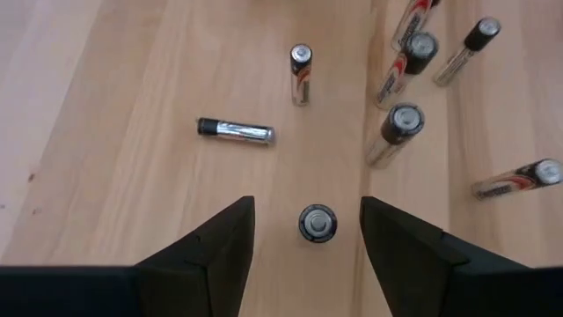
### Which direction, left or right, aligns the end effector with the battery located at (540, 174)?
Right

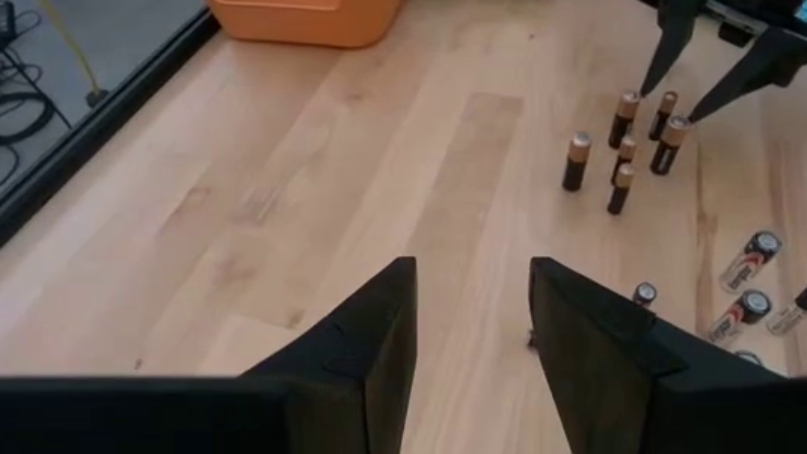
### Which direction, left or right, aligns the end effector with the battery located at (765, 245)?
Right

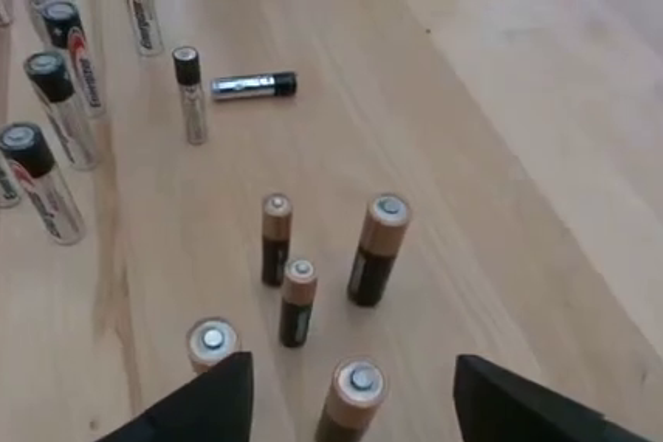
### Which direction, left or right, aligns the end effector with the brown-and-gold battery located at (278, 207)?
Left

